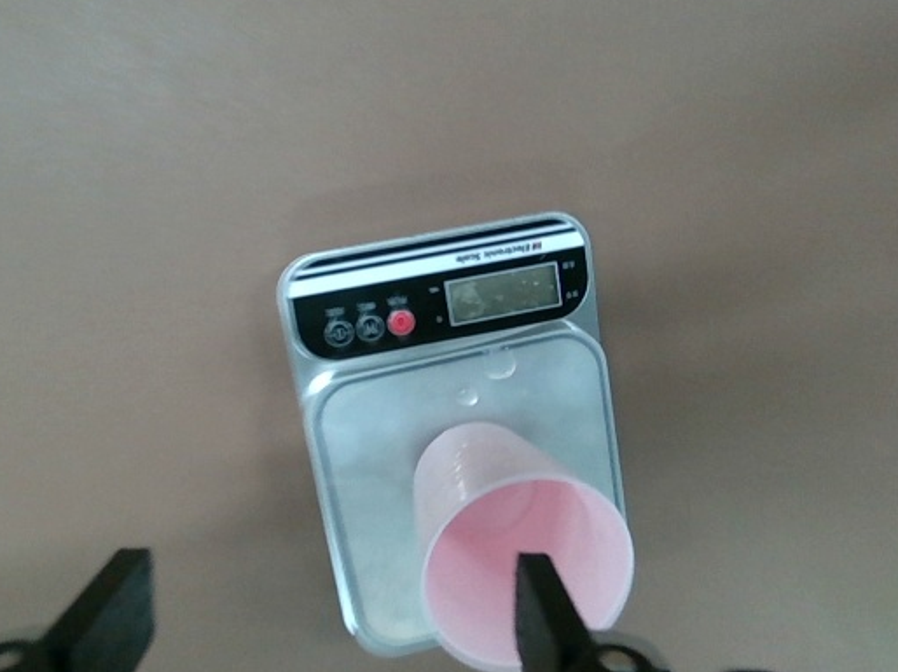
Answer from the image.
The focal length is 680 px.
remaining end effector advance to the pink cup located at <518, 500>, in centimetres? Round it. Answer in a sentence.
In the gripper's forward direction, the gap from the tips to the pink cup located at <518, 500> measures 16 cm.
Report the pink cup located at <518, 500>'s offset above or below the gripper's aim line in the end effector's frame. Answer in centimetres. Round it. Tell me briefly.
Go 4 cm down.
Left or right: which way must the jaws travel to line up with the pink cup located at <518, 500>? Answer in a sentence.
Aligning the TCP with the pink cup located at <518, 500> requires a shift to the right.
